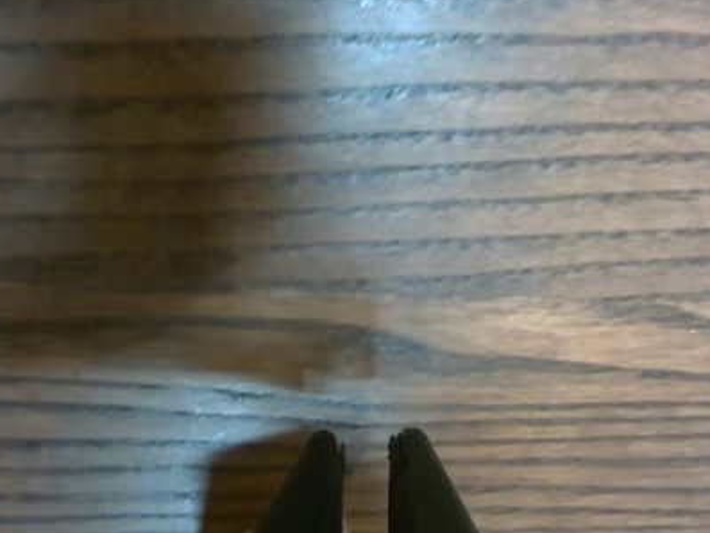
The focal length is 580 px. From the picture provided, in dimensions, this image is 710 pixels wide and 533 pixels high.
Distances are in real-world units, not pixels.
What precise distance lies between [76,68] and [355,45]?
42 mm

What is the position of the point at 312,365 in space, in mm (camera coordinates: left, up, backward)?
(8, -18, -107)

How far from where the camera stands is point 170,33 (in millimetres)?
85

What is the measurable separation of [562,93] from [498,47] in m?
0.015

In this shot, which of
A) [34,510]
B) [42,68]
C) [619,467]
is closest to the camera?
[42,68]

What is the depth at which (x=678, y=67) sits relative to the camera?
4.02 inches

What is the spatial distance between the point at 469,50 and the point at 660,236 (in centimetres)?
5.4

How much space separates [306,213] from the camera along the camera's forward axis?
98mm

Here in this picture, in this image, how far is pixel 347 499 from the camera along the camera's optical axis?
119 mm

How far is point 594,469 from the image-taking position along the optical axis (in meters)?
0.129

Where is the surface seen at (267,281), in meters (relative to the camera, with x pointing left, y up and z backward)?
(0.015, -0.003, -0.101)

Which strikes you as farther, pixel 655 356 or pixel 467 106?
pixel 655 356

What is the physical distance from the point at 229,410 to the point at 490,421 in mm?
52

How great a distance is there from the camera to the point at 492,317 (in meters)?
0.111

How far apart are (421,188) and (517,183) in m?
0.018

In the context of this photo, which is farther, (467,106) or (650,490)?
(650,490)

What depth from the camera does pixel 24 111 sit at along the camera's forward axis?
85 millimetres

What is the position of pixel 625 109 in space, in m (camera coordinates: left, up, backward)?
(-0.048, 0.028, -0.103)

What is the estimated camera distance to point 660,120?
0.105m

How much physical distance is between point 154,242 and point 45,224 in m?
0.017

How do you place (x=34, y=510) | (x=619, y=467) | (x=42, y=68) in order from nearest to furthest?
1. (x=42, y=68)
2. (x=34, y=510)
3. (x=619, y=467)

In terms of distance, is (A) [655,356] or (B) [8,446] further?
(A) [655,356]

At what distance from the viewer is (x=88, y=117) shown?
0.087m
